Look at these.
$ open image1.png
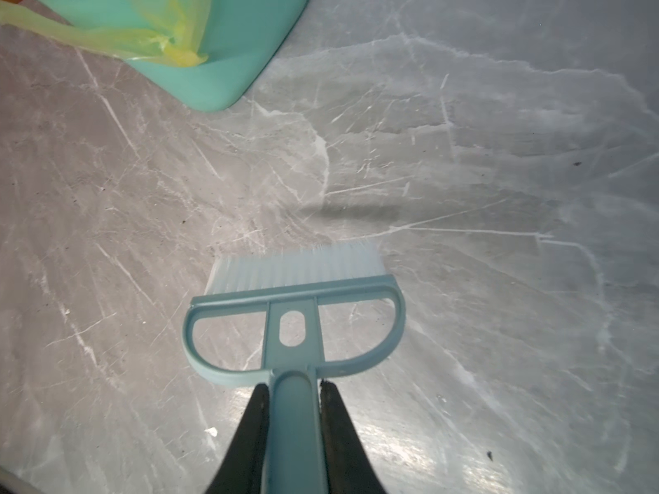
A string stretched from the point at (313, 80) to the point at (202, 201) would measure 6.2 inches.
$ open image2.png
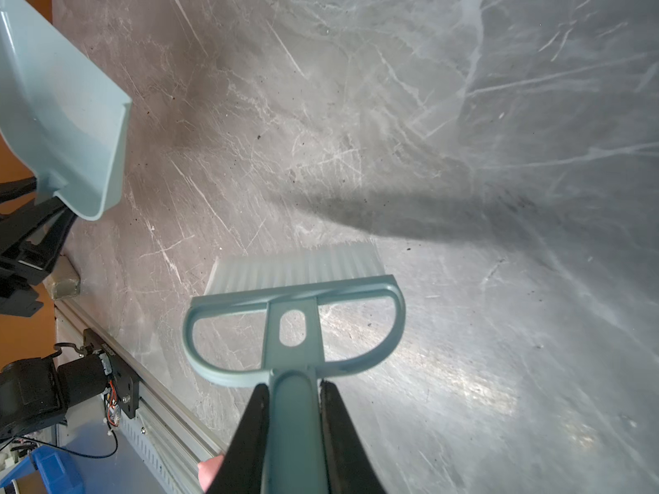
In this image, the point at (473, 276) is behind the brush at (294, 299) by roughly 1.8 inches.
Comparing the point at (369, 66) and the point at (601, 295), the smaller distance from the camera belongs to the point at (601, 295).
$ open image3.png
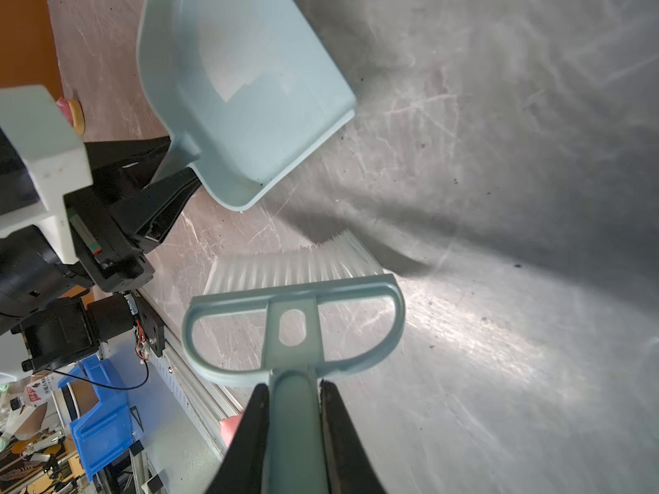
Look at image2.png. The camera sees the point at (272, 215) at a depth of 9.4 inches.
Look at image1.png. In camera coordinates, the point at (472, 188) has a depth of 8.4 inches.
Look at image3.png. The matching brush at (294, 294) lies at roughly 4.8 inches from the camera.
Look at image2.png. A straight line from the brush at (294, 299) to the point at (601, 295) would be 5.6 inches long.
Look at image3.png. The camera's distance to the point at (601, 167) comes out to 4.2 inches.
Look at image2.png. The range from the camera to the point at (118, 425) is 17.4 inches.
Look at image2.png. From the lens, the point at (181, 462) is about 13.7 inches away.
